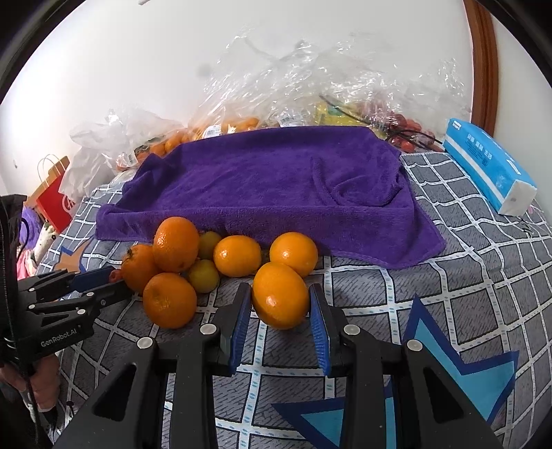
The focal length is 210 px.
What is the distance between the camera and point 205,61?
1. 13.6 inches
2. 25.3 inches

1.

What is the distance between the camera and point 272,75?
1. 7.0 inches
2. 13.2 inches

2.

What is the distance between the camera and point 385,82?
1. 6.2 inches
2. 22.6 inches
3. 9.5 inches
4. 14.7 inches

3.

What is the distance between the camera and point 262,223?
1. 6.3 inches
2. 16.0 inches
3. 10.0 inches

1.

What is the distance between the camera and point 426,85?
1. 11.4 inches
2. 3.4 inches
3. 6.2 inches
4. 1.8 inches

1.

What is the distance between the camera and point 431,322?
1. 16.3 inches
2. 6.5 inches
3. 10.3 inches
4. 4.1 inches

4.

